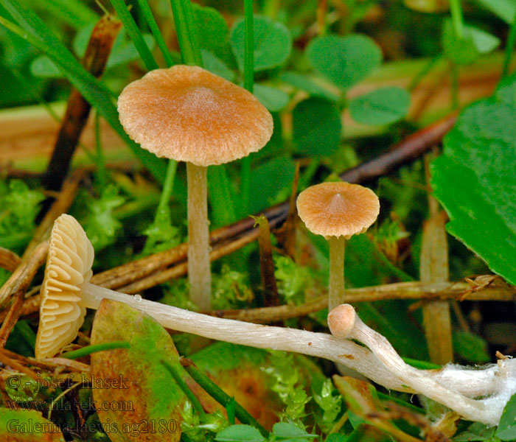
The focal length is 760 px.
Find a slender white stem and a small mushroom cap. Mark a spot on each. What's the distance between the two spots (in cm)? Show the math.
Slender white stem: pixel (304, 345), depth ≈ 7.4 cm
Small mushroom cap: pixel (193, 116), depth ≈ 7.0 cm
Offset in the image plane ≈ 2.4 cm
Depth offset = 7.4 - 7.0 = 0.4 cm
Total distance = √(offset in the image plane² + depth offset²) = √(2.4² + 0.4²) = 2.4 cm
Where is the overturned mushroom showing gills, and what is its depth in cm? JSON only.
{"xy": [272, 337], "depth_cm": 7.4}
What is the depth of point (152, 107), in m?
0.070
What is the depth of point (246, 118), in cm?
7.2
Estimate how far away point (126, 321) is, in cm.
7.0
